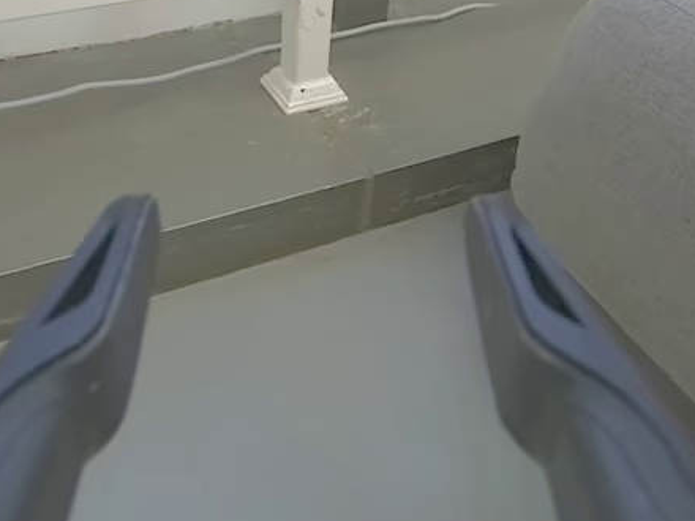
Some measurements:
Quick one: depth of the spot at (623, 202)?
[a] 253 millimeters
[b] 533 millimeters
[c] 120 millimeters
[b] 533 millimeters
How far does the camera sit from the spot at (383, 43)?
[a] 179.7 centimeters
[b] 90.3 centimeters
[b] 90.3 centimeters
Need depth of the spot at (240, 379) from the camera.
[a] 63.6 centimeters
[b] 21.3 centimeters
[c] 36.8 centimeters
[a] 63.6 centimeters
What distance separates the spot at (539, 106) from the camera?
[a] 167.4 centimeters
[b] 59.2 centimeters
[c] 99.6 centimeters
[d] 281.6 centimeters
[b] 59.2 centimeters
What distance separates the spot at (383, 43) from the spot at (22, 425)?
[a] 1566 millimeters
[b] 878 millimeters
[b] 878 millimeters
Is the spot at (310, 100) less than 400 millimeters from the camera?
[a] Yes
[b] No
[b] No
